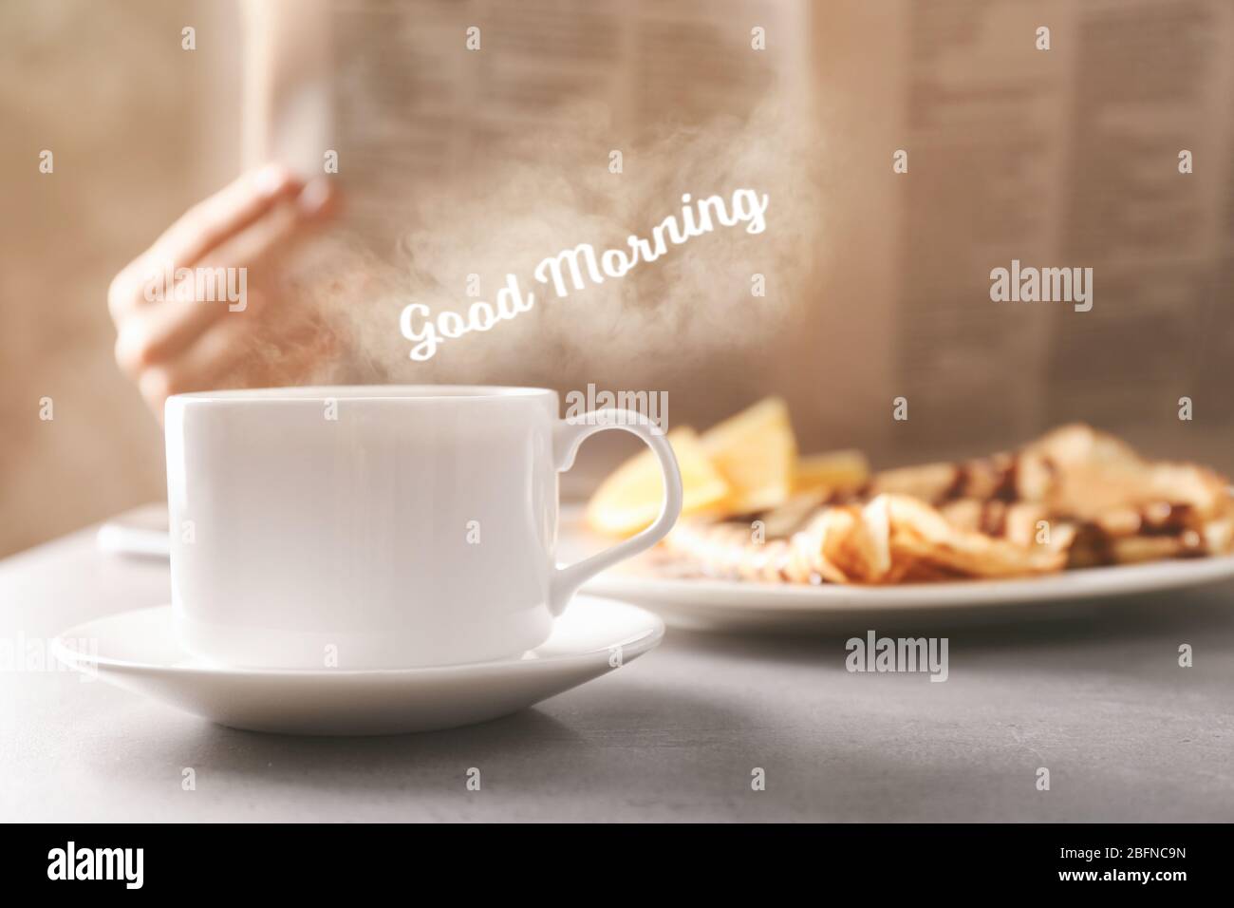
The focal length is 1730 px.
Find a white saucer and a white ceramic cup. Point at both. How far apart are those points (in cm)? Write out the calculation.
White saucer: at (359, 694), depth ≈ 39.6 cm
White ceramic cup: at (377, 522), depth ≈ 40.7 cm
Gap in the image plane ≈ 3.9 cm
Depth gap = 40.7 - 39.6 = 1.1 cm
Straight-line distance = sqrt(gap in the image plane^2 + depth gap^2) = sqrt(3.9^2 + 1.1^2) = 4.1 cm
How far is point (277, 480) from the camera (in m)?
0.407
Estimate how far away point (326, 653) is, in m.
0.407
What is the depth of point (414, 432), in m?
0.410
